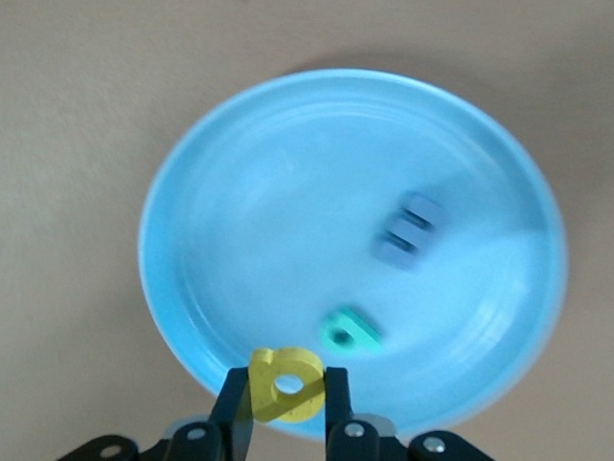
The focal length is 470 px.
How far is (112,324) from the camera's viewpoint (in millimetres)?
278

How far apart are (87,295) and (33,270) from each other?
33mm

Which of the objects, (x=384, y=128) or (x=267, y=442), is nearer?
(x=384, y=128)

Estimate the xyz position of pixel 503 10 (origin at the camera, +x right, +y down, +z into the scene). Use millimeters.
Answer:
(81, -91, 188)

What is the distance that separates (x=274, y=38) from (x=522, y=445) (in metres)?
0.271

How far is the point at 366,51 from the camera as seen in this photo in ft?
0.659

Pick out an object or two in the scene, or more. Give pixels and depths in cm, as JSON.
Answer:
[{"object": "blurred blue foam letter", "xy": [409, 228], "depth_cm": 22.0}, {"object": "round bright blue shallow plate", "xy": [231, 176], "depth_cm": 22.3}, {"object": "teal foam letter", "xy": [350, 332], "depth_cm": 24.7}]

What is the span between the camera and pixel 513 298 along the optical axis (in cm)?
22.8

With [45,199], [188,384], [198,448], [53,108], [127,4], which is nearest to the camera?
[198,448]

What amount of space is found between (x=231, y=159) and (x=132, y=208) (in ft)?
0.214

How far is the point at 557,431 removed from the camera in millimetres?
274

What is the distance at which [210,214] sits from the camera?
0.231m

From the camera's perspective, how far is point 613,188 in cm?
21.3

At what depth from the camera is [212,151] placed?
0.214 metres

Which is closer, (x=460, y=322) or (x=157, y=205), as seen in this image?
(x=157, y=205)

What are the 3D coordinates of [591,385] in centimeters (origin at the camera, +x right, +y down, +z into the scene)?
(15.9, 8.7, 25.9)

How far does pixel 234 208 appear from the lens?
0.231 metres

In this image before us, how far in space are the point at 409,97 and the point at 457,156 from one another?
0.037 metres
